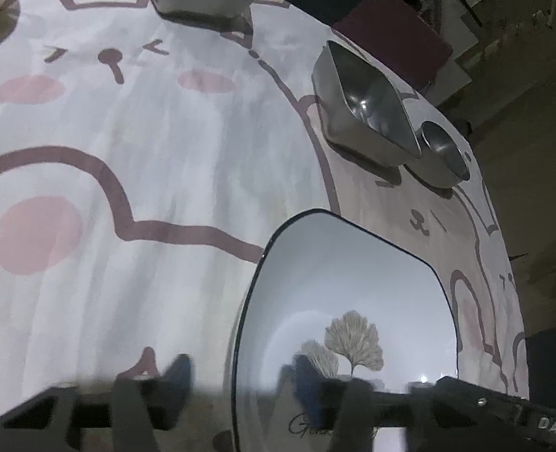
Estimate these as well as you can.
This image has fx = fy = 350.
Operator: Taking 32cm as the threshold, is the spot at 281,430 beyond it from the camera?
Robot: nope
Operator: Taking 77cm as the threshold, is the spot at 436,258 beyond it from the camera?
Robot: nope
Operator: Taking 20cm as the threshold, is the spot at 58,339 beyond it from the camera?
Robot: nope
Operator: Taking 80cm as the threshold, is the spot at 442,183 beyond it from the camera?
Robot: nope
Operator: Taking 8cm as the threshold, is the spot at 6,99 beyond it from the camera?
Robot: yep
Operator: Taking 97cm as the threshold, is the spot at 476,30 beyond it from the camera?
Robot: yep
